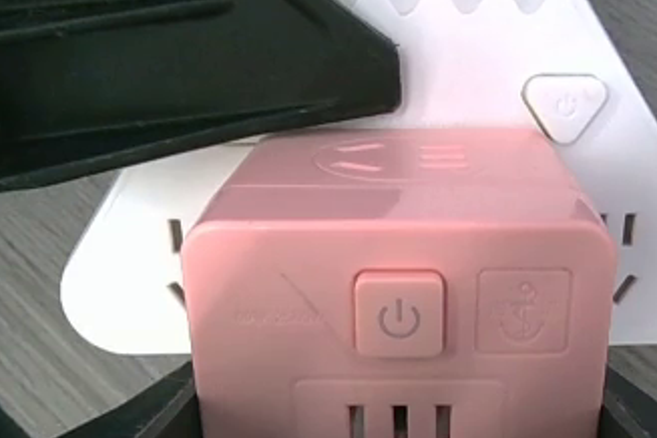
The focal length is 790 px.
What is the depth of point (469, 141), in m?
0.148
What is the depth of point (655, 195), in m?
0.162
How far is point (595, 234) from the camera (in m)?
0.106
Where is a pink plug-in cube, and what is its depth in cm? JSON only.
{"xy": [400, 290], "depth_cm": 10.6}
